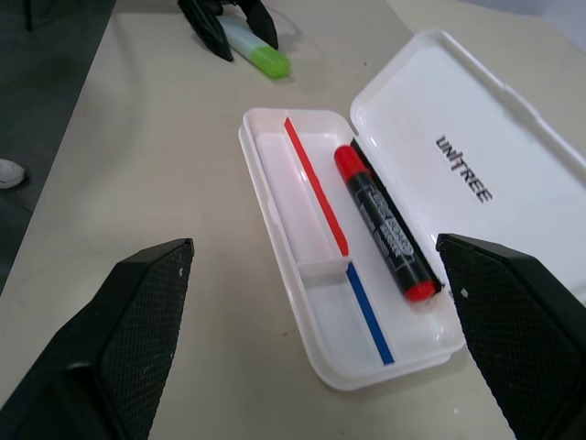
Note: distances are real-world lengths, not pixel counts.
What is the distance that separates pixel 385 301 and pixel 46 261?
0.599 feet

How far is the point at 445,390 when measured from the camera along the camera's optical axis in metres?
0.184

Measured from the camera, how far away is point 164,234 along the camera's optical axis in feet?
0.672

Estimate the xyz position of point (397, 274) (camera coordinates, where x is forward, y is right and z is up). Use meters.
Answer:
(0.210, 0.064, -0.032)

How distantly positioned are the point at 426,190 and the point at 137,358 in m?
0.209

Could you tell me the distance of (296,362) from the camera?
17.6 centimetres

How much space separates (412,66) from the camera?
0.254 m

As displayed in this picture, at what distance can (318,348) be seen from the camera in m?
0.174

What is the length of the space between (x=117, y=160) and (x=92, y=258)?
0.238 feet

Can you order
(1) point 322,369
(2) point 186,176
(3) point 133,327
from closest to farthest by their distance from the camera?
(3) point 133,327, (1) point 322,369, (2) point 186,176

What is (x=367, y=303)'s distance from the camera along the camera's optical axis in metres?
0.196

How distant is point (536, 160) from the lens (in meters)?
0.189

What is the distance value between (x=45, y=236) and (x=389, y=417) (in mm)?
196

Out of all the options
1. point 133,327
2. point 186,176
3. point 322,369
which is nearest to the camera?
point 133,327

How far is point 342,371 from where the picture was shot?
0.565ft

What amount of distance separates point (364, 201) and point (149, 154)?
0.145 m

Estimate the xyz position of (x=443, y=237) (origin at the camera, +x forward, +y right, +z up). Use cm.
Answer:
(10.1, 4.3, -0.5)

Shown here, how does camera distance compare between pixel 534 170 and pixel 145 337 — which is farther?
pixel 534 170

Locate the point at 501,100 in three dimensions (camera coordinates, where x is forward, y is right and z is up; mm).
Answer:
(205, 122, 68)

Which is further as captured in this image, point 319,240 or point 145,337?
point 319,240

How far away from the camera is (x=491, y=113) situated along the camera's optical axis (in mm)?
209

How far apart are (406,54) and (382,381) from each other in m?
0.217

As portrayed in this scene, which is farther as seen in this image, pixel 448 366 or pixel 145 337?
pixel 448 366
